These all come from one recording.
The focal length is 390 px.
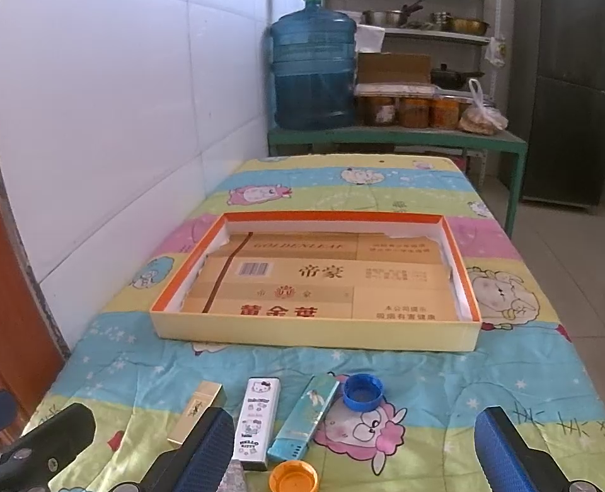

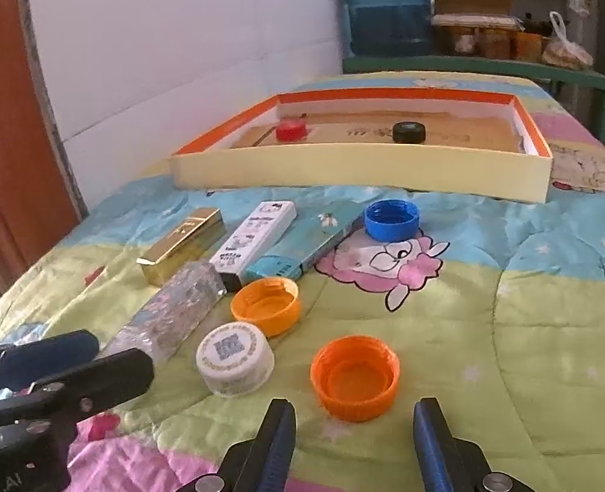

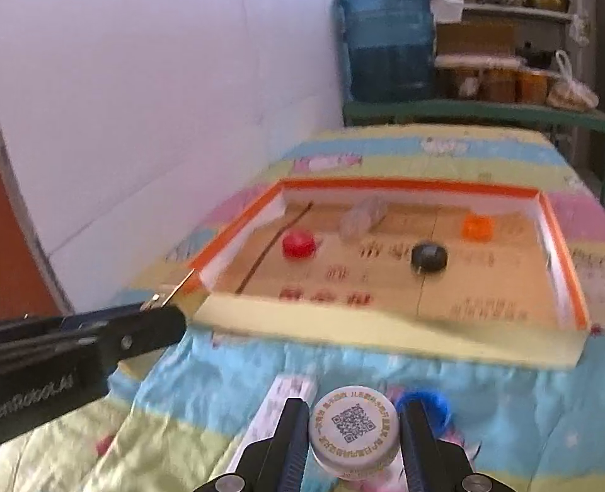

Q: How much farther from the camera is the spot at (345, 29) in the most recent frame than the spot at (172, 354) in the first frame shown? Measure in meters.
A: 0.699 meters
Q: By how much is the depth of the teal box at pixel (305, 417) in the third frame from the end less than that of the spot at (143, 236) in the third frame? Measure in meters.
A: 0.158 meters
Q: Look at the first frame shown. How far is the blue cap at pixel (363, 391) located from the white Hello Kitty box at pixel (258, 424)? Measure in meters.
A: 0.084 meters
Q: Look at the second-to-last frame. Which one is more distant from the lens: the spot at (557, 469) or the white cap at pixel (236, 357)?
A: the white cap at pixel (236, 357)
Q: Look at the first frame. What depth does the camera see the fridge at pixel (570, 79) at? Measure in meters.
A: 1.601 meters
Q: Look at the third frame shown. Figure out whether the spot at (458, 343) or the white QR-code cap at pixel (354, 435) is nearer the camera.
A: the white QR-code cap at pixel (354, 435)
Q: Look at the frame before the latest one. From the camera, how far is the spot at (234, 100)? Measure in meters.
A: 0.597 meters
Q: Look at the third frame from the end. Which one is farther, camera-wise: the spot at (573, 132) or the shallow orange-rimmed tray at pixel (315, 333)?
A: the spot at (573, 132)
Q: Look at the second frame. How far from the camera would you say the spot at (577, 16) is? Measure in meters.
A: 1.397 meters
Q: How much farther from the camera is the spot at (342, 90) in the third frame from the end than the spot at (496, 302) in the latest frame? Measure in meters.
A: 0.908 meters
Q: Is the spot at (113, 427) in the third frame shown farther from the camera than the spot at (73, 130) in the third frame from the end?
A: no
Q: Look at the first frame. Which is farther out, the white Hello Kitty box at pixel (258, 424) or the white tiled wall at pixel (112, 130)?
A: the white tiled wall
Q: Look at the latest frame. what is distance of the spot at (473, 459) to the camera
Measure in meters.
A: 0.158 meters
